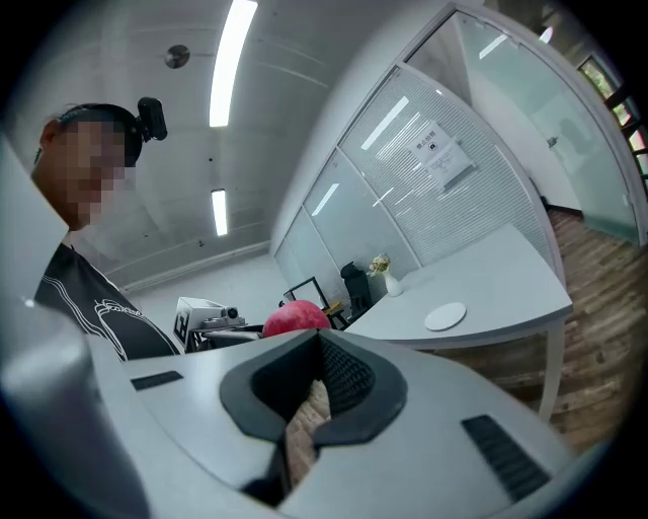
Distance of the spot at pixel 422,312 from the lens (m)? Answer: 0.597 metres.
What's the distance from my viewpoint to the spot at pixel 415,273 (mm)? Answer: 1310 millimetres.
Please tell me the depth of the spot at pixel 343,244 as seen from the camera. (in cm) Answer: 213.9 centimetres.
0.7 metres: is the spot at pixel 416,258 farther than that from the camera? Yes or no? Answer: Yes.
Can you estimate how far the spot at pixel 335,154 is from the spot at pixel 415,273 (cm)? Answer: 168.3 centimetres.
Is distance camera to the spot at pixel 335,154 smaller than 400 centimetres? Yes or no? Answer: Yes.
